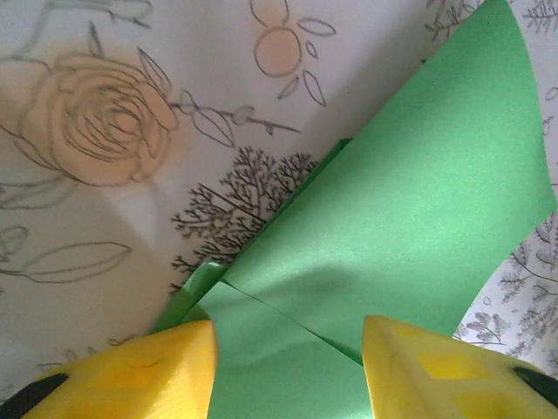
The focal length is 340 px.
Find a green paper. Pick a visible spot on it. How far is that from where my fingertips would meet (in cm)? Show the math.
Where the fingertips would meet: pixel (288, 334), depth ~ 9.4 cm
Green paper: pixel (398, 233), depth ~ 11.0 cm
Forward = object depth - fingertip depth = 11.0 - 9.4 = 1.6 cm
Right of the fingertips ~ 3.6 cm
Down from the fingertips ~ -2.7 cm
Straight-line distance = sqrt(forward**2 + right**2 + down**2) = sqrt(1.6**2 + 3.6**2 + (-2.7)**2) = 4.8 cm
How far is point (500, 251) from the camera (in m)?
0.139
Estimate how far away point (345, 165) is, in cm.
9.5
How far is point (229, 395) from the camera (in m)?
0.100
